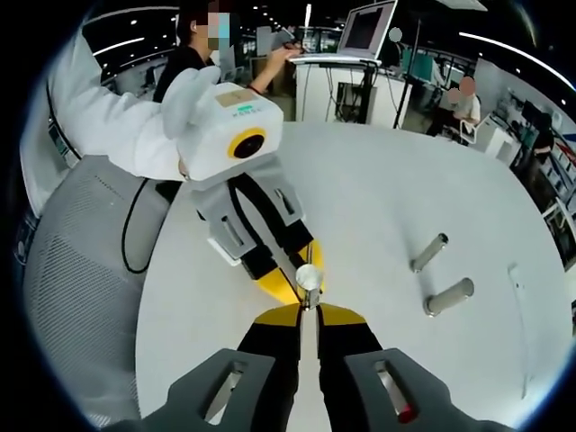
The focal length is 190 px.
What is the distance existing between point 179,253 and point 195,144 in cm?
16.8

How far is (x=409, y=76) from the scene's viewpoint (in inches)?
41.89

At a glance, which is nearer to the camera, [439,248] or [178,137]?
[178,137]

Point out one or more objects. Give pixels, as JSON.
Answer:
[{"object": "monitor", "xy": [364, 29]}]

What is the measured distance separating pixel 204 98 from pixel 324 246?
0.613ft

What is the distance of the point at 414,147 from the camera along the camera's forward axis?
1.257 feet

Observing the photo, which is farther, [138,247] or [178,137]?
[138,247]

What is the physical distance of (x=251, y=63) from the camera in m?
3.153

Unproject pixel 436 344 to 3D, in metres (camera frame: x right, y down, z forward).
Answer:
(0.150, 0.136, 0.134)

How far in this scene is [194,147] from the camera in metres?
0.097

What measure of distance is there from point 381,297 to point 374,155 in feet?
0.898

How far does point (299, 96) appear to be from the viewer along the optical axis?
1640mm

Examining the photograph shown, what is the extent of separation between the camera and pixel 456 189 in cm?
29.4

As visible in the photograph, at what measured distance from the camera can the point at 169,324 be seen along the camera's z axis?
0.489 ft

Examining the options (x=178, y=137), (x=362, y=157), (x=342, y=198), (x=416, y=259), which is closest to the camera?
(x=178, y=137)

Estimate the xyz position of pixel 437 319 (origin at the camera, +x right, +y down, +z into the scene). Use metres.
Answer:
(0.157, 0.114, 0.152)

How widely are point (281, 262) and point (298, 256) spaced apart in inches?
1.91

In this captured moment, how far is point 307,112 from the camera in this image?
1756 millimetres
